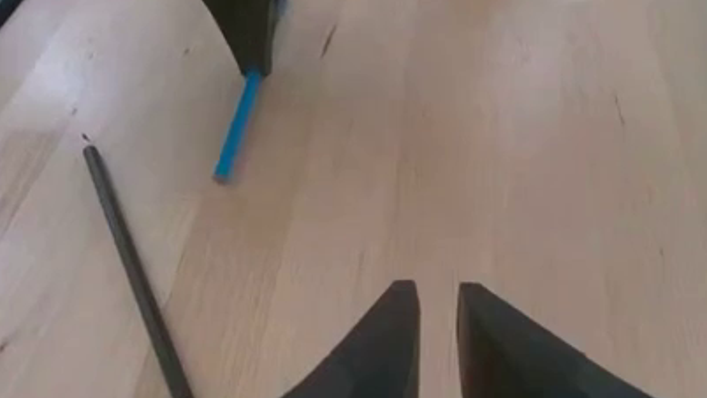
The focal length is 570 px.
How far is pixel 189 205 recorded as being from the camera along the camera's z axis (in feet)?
0.940

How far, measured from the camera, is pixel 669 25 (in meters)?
0.330

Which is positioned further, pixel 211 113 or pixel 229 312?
pixel 211 113

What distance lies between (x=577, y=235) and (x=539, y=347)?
192 millimetres

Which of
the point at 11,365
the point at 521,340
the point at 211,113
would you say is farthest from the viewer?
the point at 211,113

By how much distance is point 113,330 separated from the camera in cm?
24.8

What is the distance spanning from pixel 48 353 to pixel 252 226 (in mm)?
100

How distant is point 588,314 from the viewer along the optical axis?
8.91 inches

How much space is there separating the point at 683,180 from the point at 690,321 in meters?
0.075

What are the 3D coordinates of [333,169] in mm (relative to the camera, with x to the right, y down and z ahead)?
(-10, -14, 291)

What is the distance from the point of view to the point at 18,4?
1.385 feet

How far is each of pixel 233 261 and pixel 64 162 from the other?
4.80 inches

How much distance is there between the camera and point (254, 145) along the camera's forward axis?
0.308 meters

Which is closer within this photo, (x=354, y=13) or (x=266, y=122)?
(x=266, y=122)

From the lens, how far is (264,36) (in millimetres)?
317

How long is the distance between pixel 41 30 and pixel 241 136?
7.46 inches

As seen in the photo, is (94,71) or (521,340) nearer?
(521,340)

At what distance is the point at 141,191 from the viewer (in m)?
0.296

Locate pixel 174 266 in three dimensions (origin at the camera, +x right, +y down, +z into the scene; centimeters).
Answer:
(-8.1, 3.1, 26.4)

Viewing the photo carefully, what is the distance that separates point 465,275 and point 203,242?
12.2 centimetres

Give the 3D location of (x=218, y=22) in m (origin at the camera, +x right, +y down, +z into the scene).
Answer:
(-0.071, -0.094, 0.314)

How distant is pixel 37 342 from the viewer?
0.813ft

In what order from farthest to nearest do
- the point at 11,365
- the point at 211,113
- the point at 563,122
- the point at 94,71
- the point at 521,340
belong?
the point at 94,71, the point at 211,113, the point at 563,122, the point at 11,365, the point at 521,340
